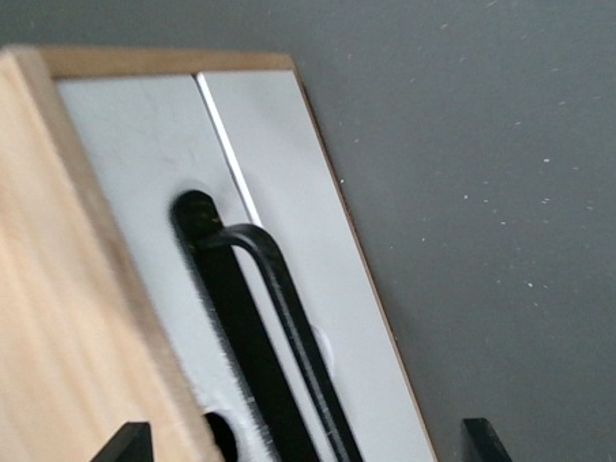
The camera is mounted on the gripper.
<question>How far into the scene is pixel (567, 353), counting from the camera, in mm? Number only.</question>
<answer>341</answer>
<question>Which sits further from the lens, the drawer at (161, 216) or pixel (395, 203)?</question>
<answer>pixel (395, 203)</answer>
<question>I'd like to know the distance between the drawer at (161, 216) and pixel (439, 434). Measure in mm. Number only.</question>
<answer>294</answer>
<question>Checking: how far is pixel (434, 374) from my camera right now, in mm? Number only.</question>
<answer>385</answer>
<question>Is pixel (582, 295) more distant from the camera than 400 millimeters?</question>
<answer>No</answer>
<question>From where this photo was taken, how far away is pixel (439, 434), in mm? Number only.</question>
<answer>397</answer>
